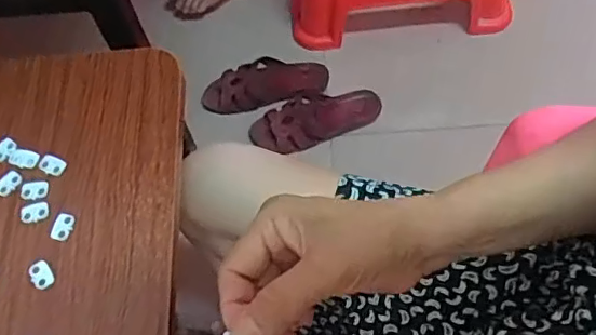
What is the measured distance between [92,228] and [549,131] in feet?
1.138

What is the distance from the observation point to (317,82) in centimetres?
109.1

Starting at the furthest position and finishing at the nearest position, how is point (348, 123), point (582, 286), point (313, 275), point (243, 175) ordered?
point (348, 123), point (243, 175), point (582, 286), point (313, 275)

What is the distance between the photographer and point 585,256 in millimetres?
406

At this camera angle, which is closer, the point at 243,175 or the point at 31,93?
the point at 31,93

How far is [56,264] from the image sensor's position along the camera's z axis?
1.329 ft

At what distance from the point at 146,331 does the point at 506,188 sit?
23.7 centimetres

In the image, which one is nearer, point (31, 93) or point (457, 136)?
point (31, 93)

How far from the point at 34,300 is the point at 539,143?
0.382m

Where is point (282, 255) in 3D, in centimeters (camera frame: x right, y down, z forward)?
(-0.9, 4.8, 33.0)

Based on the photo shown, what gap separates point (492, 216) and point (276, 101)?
77.1 centimetres

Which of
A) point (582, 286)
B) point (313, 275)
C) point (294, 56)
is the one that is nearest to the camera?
point (313, 275)

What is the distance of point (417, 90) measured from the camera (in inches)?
47.76

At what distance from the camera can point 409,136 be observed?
3.390ft

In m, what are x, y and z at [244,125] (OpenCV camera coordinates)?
(-0.094, -0.073, 1.064)

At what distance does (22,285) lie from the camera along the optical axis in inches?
15.74

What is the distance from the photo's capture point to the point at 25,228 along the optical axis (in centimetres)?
41.8

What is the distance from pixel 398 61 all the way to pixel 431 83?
3.49 inches

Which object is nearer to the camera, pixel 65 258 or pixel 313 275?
pixel 313 275

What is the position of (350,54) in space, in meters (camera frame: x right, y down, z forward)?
(0.100, -0.215, 1.157)

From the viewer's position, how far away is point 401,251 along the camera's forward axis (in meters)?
0.308

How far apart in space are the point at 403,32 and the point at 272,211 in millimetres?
893

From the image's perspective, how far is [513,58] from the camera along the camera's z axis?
46.49 inches
